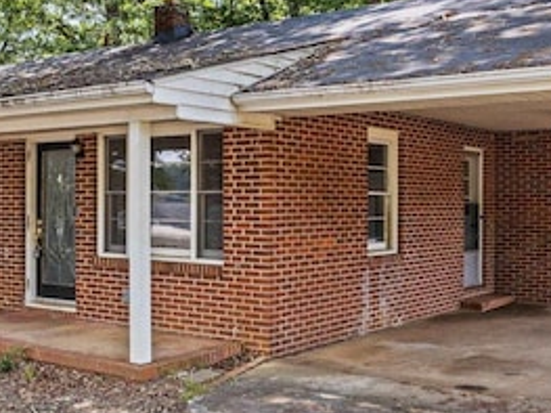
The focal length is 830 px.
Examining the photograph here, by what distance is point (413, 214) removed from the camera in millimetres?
9689

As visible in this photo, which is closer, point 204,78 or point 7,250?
point 204,78

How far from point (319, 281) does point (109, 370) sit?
232 centimetres

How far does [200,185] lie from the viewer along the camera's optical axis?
8172mm

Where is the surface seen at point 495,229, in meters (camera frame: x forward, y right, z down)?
(11.94, 3.12, 0.33)

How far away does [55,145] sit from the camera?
9.74 meters

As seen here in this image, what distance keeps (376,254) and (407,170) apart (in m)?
1.11

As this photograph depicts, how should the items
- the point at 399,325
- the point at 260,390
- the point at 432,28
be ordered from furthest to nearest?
the point at 399,325
the point at 432,28
the point at 260,390

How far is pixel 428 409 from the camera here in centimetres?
604

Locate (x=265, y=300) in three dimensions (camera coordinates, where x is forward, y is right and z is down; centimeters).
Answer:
(763, -10, 87)

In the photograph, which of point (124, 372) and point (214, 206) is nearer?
point (124, 372)

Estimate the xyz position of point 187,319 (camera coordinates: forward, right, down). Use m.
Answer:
(8.17, -0.88, 1.12)

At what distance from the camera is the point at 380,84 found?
20.5 feet

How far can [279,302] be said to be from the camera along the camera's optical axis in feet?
25.2

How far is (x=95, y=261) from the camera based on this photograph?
898cm

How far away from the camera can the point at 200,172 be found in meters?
8.18

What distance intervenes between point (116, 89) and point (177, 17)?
176 inches

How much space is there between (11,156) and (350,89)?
5.18 metres

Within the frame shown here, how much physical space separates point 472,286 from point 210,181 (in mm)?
4974

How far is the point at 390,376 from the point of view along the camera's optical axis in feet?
23.0

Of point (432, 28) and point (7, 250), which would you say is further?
point (7, 250)

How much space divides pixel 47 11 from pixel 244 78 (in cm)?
1447

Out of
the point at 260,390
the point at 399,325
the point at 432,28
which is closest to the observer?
the point at 260,390
